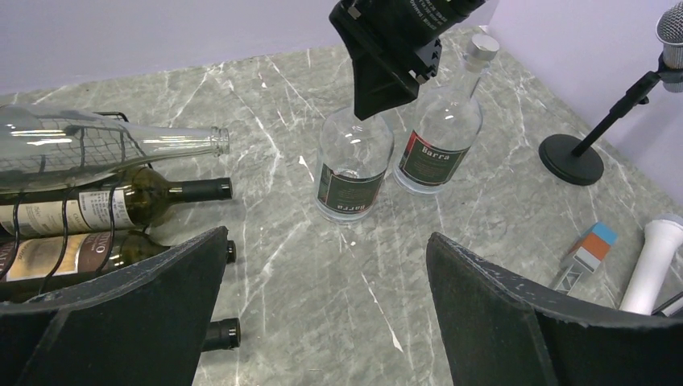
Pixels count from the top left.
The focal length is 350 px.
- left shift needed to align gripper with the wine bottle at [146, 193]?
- yes
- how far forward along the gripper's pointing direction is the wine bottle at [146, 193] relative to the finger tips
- ~18.0 cm
